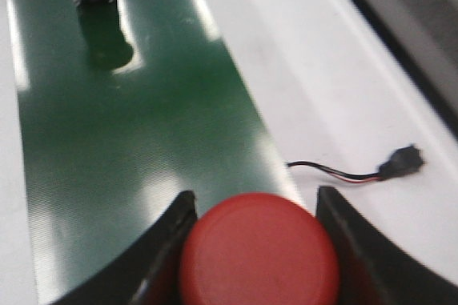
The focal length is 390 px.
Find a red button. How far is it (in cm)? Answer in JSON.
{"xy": [259, 254], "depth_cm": 8.4}
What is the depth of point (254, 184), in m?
0.236
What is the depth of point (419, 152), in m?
0.323
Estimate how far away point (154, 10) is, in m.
0.317
